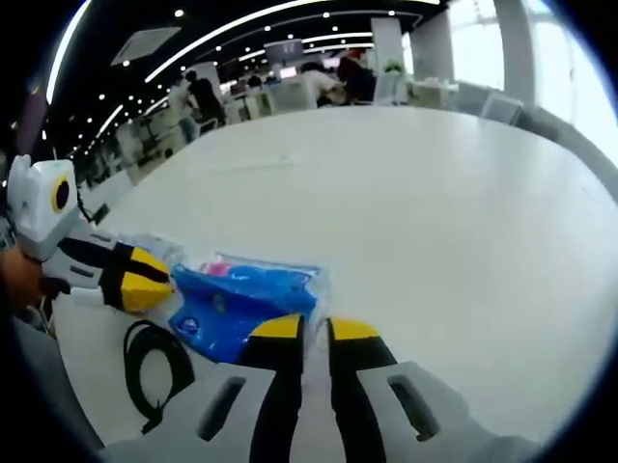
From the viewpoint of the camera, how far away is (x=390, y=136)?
16.65 inches

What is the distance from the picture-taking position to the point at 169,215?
32.7 centimetres

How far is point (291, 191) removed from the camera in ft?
0.979

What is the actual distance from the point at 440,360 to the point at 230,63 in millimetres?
3813

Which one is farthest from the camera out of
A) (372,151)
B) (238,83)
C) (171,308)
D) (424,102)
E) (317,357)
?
(238,83)

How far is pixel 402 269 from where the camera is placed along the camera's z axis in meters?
0.169

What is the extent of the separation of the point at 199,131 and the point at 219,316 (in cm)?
311.5

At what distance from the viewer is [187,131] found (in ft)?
8.687

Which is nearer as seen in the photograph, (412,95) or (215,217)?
(215,217)

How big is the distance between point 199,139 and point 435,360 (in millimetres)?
1216

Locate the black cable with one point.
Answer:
(152, 371)

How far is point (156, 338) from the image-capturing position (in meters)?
0.140

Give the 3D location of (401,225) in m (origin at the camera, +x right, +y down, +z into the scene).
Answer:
(0.096, -0.003, 0.210)

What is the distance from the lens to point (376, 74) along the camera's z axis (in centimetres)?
169.2

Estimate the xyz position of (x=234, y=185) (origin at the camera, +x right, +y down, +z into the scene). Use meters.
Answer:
(-0.144, -0.078, 0.352)

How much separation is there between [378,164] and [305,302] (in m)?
0.274

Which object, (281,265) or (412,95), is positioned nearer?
(281,265)

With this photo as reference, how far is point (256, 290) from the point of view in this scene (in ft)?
0.473
